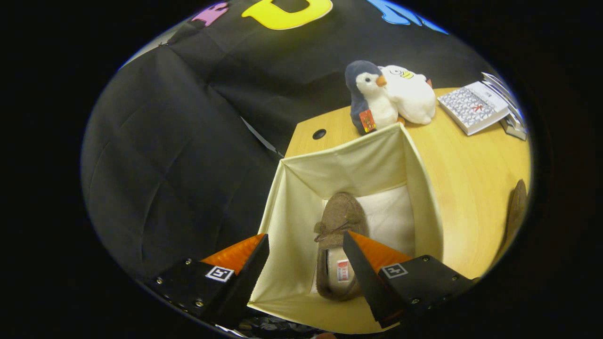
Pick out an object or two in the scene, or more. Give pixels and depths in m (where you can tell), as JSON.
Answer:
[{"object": "brown shoe", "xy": [338, 235]}, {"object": "light wooden table", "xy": [471, 170]}, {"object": "cream storage box", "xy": [302, 197], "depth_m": 0.276}]

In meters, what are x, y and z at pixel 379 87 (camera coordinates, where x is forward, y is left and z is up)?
(0.263, -0.163, 0.224)

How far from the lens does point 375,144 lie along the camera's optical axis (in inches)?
7.13

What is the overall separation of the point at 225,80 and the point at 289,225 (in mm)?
847

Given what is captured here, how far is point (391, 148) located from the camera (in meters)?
0.180

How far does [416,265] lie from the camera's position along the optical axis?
0.198ft

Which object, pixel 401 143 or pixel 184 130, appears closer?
pixel 401 143

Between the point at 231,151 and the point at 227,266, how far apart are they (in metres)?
0.794

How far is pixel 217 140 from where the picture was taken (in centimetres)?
69.6

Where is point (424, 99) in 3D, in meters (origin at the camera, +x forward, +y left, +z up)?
(0.244, -0.285, 0.210)

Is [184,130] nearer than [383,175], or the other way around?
[383,175]

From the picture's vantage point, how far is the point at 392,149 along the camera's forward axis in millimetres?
182

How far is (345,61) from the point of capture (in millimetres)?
401

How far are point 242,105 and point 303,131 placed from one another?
16.45 inches

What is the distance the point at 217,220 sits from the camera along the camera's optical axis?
67.0 cm

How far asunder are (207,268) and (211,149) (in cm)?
77.2

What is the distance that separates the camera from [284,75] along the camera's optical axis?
0.523 m
